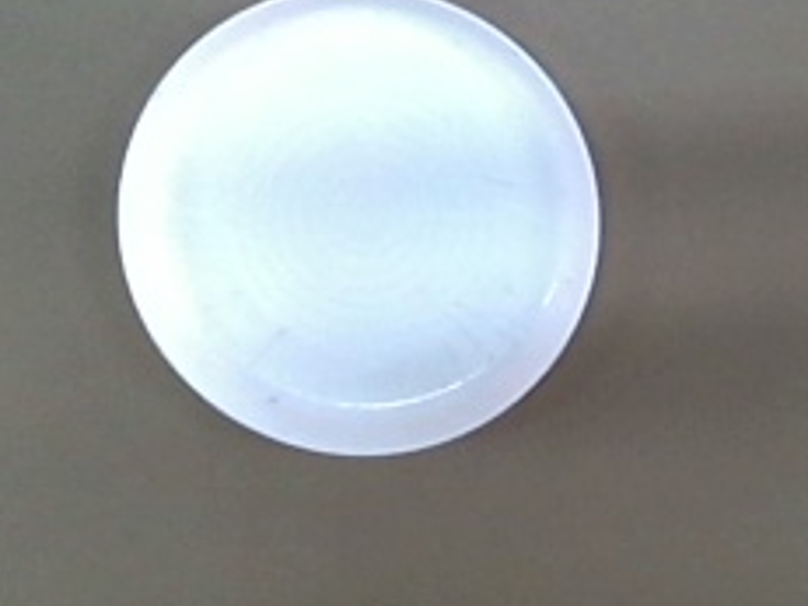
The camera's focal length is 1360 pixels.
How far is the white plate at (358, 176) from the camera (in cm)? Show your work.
Actual span: about 18.3 cm
Edges: (120, 220), (596, 220)
Span in the image = 596 - 120 = 476 px
Depth = focal length * actual span / span in the image = 1360 * 18.3 / 476 = 52.3 cm
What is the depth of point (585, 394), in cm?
55.1
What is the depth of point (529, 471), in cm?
55.7
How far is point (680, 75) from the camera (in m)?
0.530
